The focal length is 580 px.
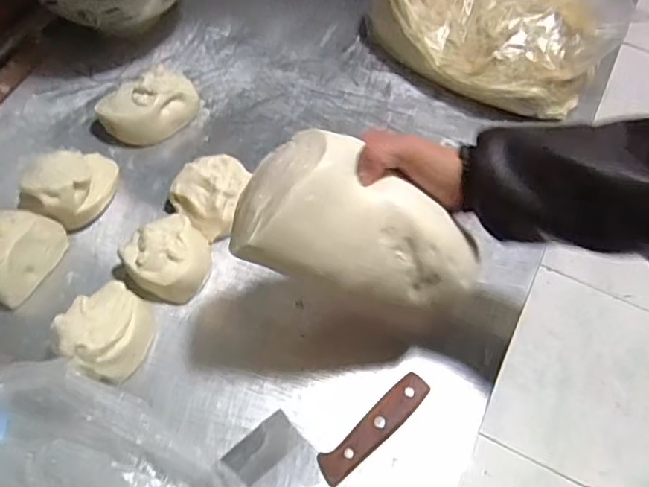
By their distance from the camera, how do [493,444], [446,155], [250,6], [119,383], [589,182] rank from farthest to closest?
[493,444], [250,6], [119,383], [446,155], [589,182]

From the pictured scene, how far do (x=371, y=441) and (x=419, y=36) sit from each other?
507mm

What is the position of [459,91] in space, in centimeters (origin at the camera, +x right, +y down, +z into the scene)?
(17.7, -19.8, 76.7)

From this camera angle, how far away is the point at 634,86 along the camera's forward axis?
6.700ft

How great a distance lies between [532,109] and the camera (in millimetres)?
747

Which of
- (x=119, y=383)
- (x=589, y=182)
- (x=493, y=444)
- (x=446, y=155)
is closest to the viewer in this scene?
(x=589, y=182)

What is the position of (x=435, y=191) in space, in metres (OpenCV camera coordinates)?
(0.088, -0.042, 0.467)

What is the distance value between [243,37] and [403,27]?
22.1 centimetres

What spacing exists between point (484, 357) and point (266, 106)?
1.330 ft

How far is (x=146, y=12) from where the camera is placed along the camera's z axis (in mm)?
716

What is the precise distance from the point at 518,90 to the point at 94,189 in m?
0.519

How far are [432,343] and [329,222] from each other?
262mm

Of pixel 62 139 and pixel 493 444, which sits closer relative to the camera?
pixel 62 139

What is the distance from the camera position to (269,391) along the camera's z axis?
572mm

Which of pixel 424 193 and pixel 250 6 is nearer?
pixel 424 193

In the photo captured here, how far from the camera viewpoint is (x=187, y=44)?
0.792 metres

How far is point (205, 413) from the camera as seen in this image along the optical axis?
0.554 metres

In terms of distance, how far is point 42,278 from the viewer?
0.603 metres

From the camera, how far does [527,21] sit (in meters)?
0.728

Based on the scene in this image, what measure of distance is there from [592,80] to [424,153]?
452 mm

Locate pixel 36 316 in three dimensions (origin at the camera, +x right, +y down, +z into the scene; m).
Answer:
(-0.297, 0.076, 0.597)

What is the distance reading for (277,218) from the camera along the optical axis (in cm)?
42.5

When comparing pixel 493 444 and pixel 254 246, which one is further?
pixel 493 444
